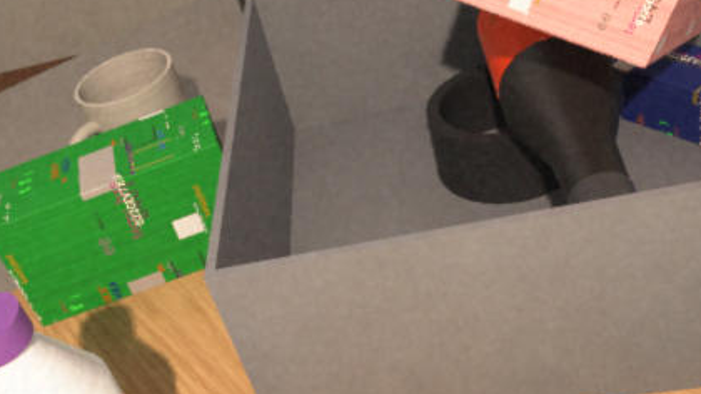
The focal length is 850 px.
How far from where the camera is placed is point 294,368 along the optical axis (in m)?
0.41

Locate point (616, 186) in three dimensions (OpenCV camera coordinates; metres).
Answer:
(0.118, -0.004, 0.413)

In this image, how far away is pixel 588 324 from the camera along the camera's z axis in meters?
0.40

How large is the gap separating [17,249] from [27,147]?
28.1 centimetres

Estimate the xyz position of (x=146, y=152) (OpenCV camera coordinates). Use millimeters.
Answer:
(-131, -29, 535)

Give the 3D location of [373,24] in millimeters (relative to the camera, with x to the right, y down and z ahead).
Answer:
(14, -123, 629)

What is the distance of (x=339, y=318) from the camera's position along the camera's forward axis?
1.291 feet

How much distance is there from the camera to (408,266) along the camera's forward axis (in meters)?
0.38

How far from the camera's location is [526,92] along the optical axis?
1.549 feet

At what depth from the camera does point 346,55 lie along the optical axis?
0.64 metres

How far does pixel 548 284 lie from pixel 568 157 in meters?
0.08

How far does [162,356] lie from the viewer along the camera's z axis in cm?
51.5

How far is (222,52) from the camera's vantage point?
829mm

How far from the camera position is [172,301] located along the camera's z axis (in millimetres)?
554
